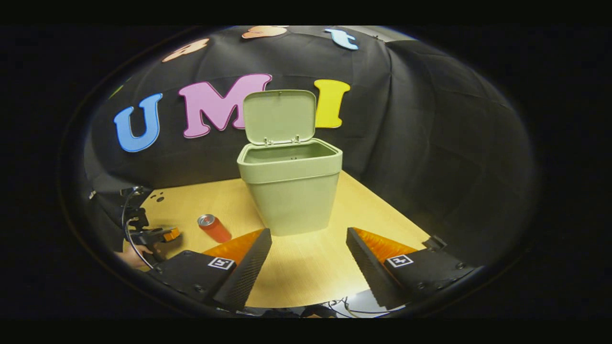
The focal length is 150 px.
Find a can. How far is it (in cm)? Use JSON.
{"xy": [213, 228], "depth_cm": 32.2}
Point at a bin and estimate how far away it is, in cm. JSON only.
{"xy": [290, 188], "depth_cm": 30.4}
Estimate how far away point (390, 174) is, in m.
0.851
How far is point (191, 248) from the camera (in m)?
0.325
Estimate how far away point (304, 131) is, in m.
0.450
